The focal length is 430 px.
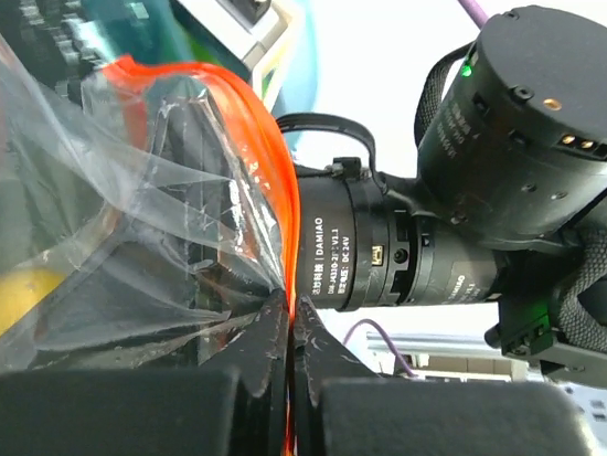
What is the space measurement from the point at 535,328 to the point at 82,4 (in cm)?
30.8

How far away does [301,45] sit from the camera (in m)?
0.46

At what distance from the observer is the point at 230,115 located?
0.439 ft

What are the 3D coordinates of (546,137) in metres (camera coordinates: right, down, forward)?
(0.063, -0.024, 0.113)

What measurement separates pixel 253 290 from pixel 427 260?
0.07m

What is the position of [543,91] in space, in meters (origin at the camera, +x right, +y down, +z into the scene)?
(0.062, -0.035, 0.112)

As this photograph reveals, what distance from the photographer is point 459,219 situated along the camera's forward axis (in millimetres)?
156

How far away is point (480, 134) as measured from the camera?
0.415 ft

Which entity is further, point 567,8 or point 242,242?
point 567,8

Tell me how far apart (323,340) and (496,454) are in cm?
6.8

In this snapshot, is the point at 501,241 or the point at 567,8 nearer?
the point at 501,241

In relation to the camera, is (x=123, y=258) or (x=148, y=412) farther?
(x=123, y=258)

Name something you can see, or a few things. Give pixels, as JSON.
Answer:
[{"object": "film", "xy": [109, 252]}]

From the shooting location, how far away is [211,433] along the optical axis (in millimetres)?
32

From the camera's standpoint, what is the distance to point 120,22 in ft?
0.97

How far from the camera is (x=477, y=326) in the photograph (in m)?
0.81

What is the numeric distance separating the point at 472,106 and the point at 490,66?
0.48 inches

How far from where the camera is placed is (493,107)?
11.9cm
